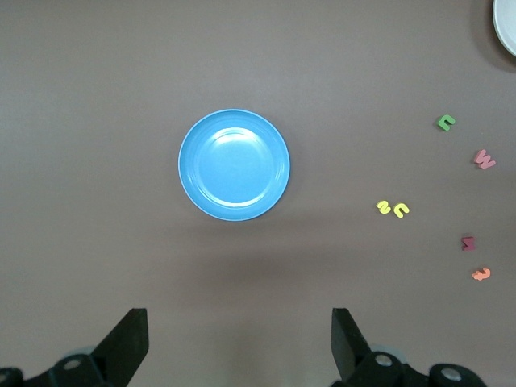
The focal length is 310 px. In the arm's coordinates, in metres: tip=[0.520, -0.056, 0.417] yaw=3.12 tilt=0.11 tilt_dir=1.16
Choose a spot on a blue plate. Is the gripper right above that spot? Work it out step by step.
Blue plate: at (234, 153)
Where the gripper would land: (264, 188)
Error right in the picture ≈ -0.053 m
Error up in the picture ≈ 0.064 m
Picture right, in the arm's axes = (cos(yaw), sin(yaw)) = (cos(3.12), sin(3.12)) = (-1.000, 0.022)
Picture up, in the arm's axes = (-sin(yaw), cos(yaw)) = (-0.022, -1.000)
Move = error right × picture right + error up × picture up = -0.053 × (-1.000, 0.022) + 0.064 × (-0.022, -1.000) = (0.052, -0.065) m
Target = tip + move = (0.520, -0.056) + (0.052, -0.065) = (0.572, -0.121) m
Length of the move = √(0.052² + (-0.065)²) = 0.083 m
Lined up (within 0.02 m)? 0.083 ≥ 0.02, so no
